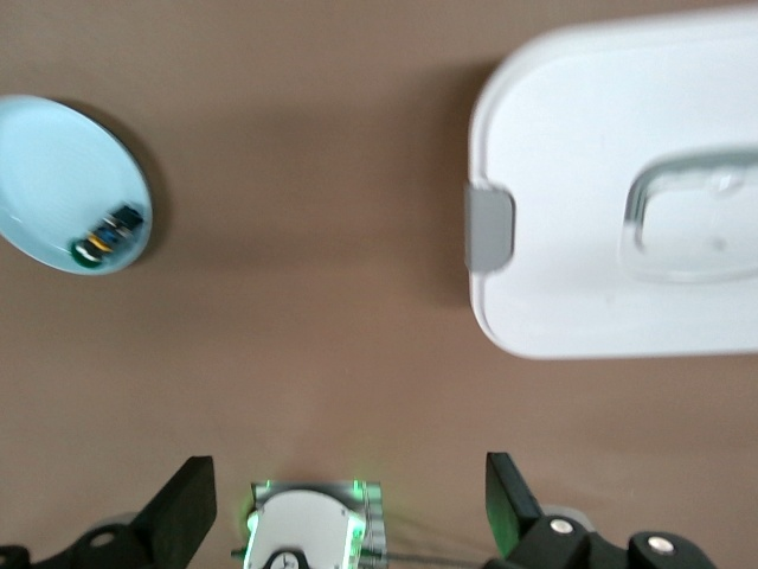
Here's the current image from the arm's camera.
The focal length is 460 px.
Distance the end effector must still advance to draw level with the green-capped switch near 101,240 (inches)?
12.4 inches
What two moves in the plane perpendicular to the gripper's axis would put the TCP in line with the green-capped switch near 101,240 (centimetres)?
28.1 centimetres to the left, 8.6 centimetres up
